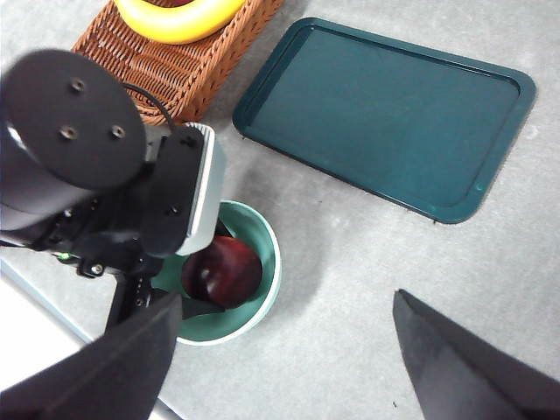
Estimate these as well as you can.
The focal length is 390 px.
Operator: Is the spot at pixel [523, 276] less than 60 centimetres away from where the picture was taken? Reply YES or NO.
Robot: YES.
Operator: From this vantage point, how far off is the dark tray at [385, 115]?
Robot: Roughly 39 centimetres.
Operator: Between the spot at pixel [198, 163] and the spot at pixel [241, 34], which is nearer the lens?
Robot: The spot at pixel [198, 163] is in front.
